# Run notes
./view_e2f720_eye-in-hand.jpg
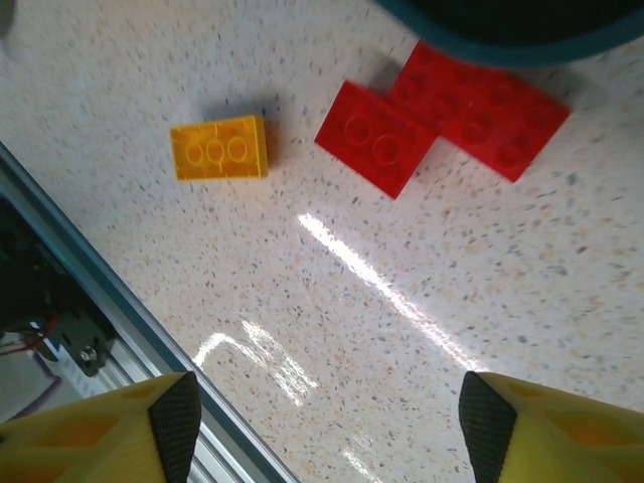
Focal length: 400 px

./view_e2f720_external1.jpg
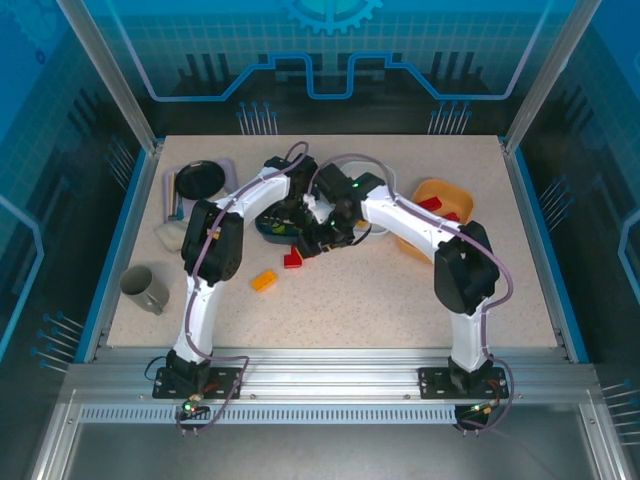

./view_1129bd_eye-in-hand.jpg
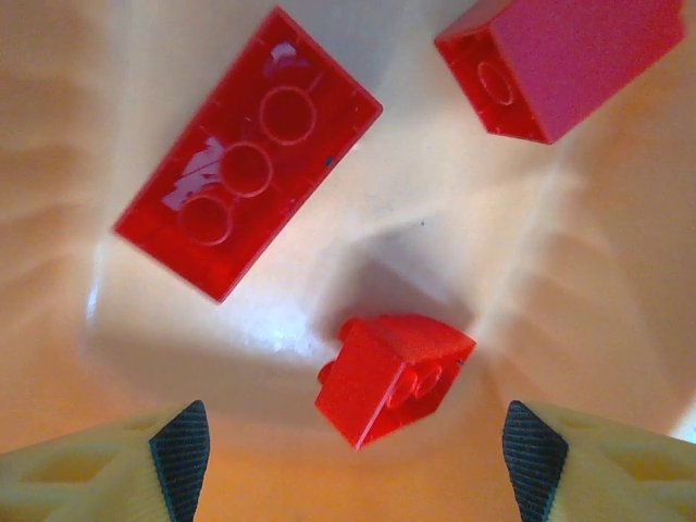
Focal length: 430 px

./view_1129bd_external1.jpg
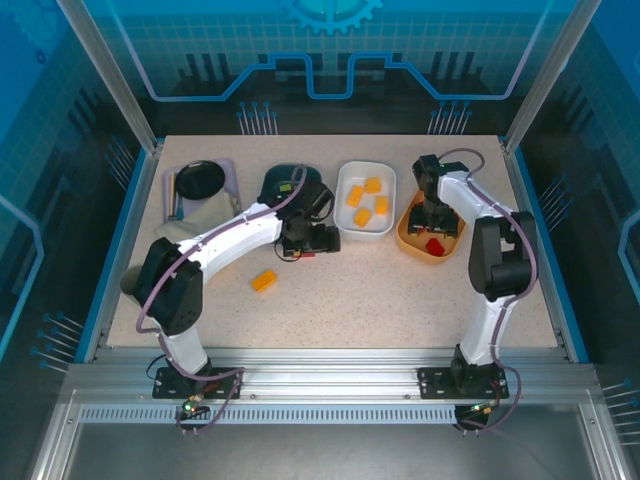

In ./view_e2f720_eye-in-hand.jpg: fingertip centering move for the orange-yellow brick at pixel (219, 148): 2.3 inches left, 1.0 inches up
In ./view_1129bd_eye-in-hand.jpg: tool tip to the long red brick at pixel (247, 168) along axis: 1.3 inches
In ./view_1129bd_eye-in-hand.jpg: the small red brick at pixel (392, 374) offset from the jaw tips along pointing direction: 0.9 inches
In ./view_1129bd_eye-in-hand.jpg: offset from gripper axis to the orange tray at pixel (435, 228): 1.0 inches right, 0.9 inches up
